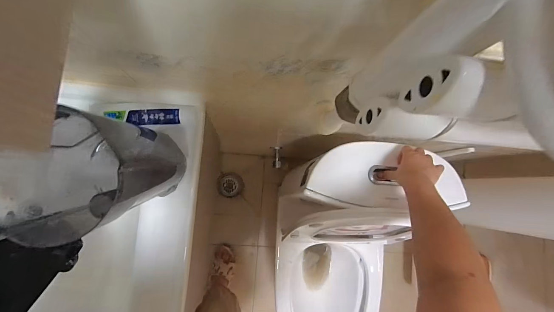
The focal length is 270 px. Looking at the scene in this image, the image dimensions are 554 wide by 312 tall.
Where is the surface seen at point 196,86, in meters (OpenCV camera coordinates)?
(-0.124, -0.107, 0.421)

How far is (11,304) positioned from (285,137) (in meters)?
0.857

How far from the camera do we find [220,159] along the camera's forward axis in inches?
50.33

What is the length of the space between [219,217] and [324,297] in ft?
1.874

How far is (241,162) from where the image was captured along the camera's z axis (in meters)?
1.286

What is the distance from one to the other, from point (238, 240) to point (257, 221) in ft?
0.417

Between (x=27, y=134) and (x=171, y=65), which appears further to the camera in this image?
(x=171, y=65)

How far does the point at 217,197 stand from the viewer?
4.173 feet

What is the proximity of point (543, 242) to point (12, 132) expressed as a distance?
1.214 meters

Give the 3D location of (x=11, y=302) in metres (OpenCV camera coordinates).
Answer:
(-0.287, 0.158, 0.295)

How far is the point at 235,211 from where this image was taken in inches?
51.02

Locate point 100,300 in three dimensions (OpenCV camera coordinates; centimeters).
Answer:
(-34.2, 27.9, 52.6)

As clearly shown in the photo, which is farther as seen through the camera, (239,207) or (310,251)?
(239,207)

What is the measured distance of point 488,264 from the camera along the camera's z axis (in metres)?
0.951

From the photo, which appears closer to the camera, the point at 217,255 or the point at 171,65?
the point at 171,65

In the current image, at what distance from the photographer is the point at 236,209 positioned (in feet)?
4.252

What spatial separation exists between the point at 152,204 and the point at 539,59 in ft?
1.656

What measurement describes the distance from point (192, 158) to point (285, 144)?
0.615 m

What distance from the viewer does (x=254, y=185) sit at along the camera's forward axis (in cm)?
130.0

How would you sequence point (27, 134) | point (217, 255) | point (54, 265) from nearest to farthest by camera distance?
point (27, 134) < point (54, 265) < point (217, 255)

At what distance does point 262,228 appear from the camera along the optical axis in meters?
1.294

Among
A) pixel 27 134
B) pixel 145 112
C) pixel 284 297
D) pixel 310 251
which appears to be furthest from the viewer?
pixel 310 251

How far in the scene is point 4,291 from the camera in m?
0.298
